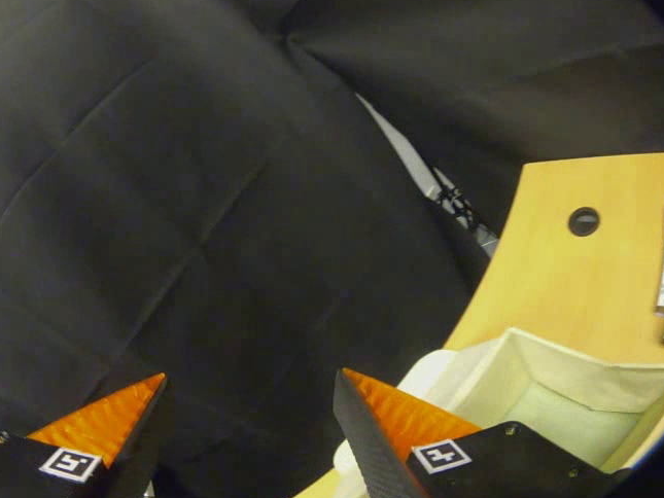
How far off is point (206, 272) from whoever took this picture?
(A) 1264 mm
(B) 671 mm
B
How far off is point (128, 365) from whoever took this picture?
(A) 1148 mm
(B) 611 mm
B
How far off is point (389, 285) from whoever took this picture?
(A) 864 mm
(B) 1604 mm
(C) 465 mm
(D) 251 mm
A
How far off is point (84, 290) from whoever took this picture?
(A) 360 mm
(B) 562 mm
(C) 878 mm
B
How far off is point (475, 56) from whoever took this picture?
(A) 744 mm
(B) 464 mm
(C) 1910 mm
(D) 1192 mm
B
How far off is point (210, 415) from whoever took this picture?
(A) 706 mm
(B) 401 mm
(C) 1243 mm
A
